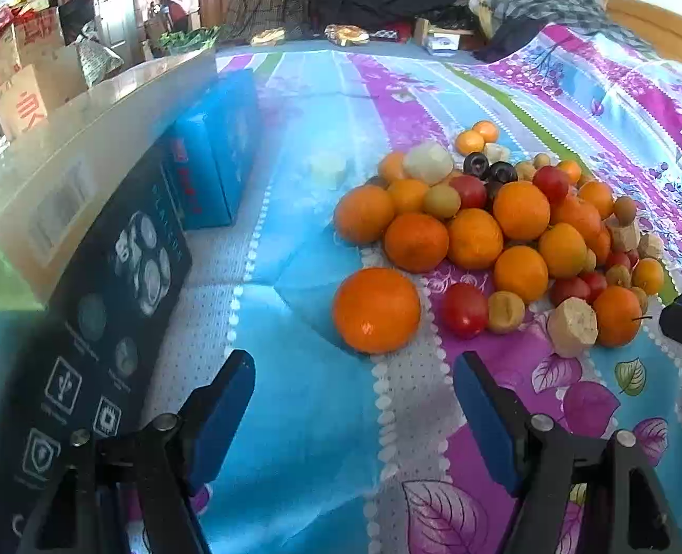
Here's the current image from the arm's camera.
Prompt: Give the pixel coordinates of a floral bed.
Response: (303, 443)

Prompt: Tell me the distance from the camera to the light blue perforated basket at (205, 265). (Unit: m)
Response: No light blue perforated basket in view, so I can't say.

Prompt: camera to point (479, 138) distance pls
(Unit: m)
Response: Roughly 0.321 meters from the viewpoint.

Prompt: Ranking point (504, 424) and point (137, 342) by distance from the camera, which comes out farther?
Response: Point (137, 342), it's more distant.

